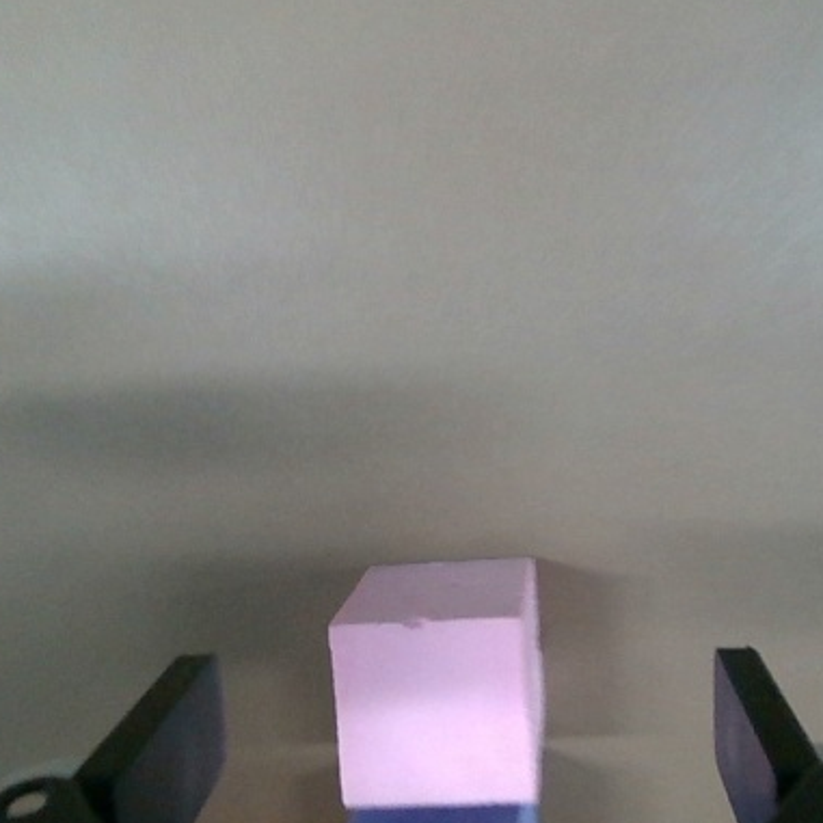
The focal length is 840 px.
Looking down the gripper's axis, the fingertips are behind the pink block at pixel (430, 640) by 3 in.
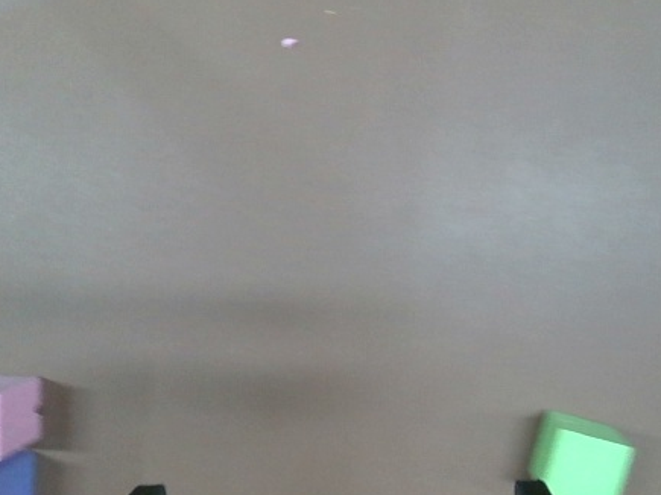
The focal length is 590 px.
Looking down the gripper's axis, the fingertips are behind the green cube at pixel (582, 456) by 12 in.
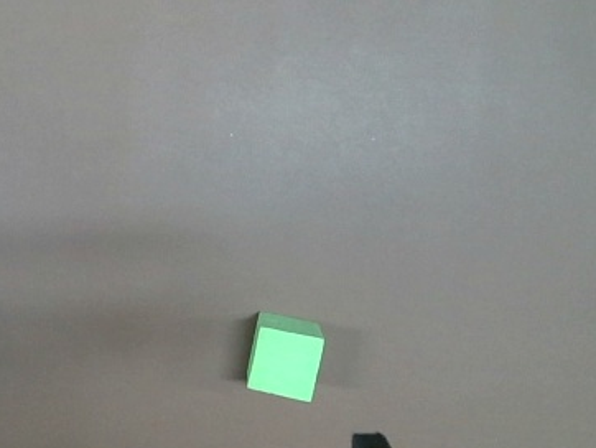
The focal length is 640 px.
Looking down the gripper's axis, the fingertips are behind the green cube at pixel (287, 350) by 16 in.
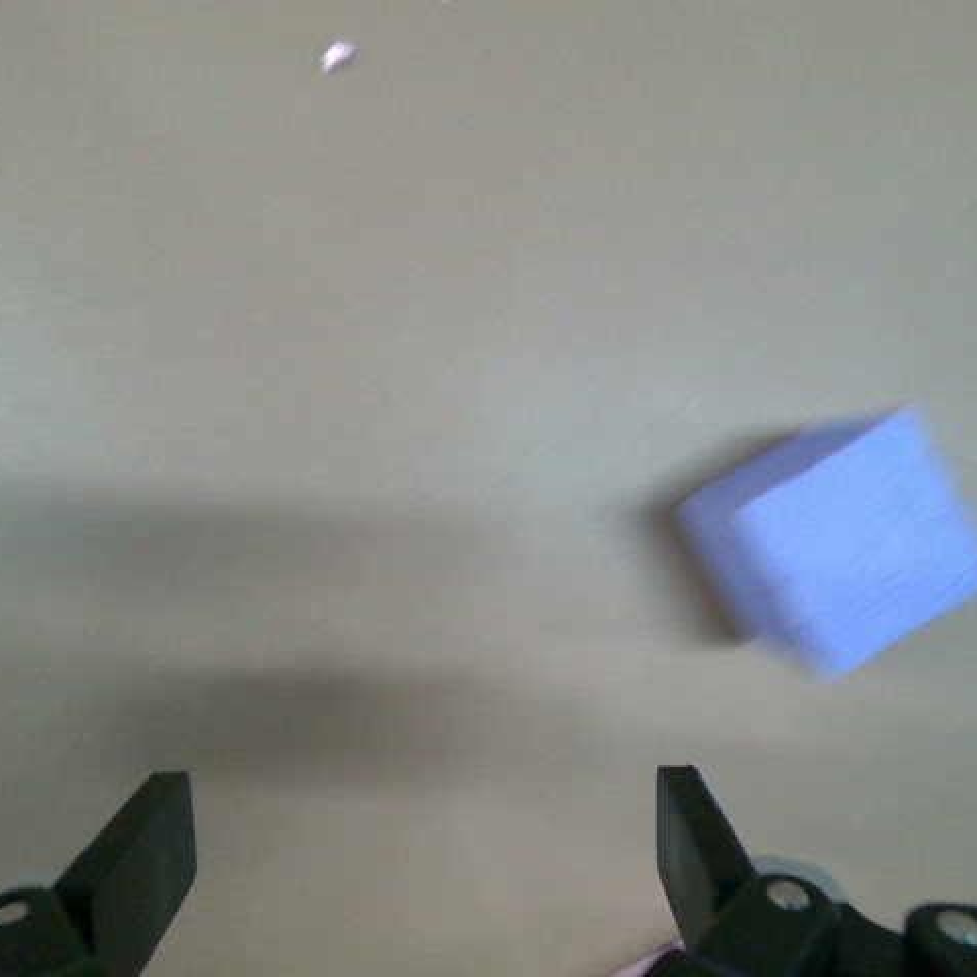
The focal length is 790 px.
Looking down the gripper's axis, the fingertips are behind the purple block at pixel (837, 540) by 3 in.
